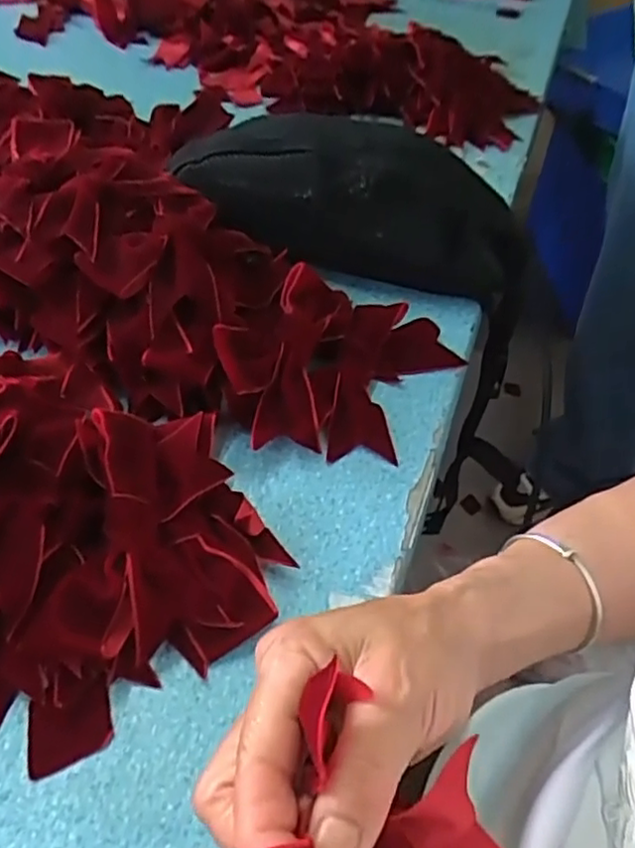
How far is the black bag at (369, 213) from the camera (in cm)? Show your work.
Opposite edges: (169, 161), (526, 251)
Physical size ≈ 27.7 cm
Size in the image = √((526 − 169)² + (251 − 161)²) = 368 px
Focal length ≈ 660 px
Depth = focal length × physical size ÷ size in the image = 660 × 27.7 ÷ 368 = 49.7 cm
